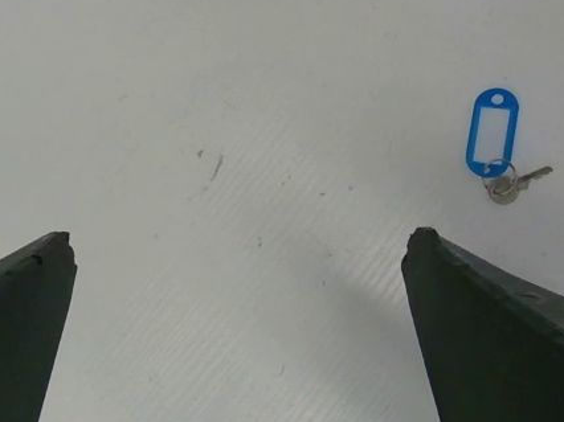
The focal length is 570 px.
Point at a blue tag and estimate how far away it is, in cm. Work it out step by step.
Location: (497, 105)
Endpoints: (486, 178), (498, 88)
Apparent size = √((498 − 486)² + (178 − 88)²) = 91 px
Actual size ≈ 4.9 cm
Depth = focal length × actual size ÷ apparent size = 570 × 4.9 ÷ 91 = 30.7 cm
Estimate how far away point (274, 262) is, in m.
0.337
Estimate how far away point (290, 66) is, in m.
0.359
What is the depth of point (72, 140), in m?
0.417
